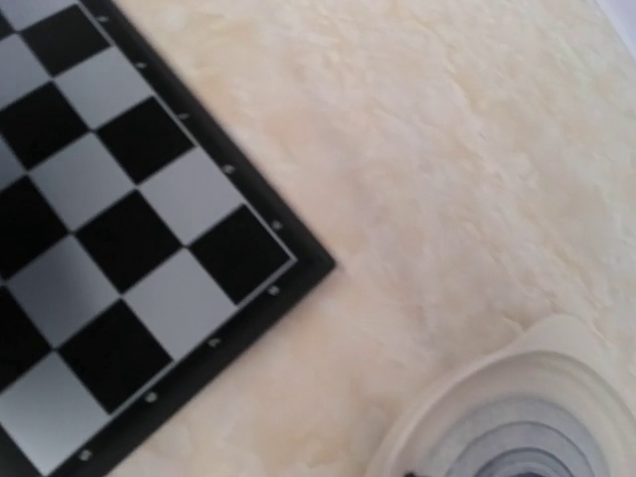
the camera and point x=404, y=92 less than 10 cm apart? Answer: Nope
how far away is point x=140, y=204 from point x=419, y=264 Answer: 136 mm
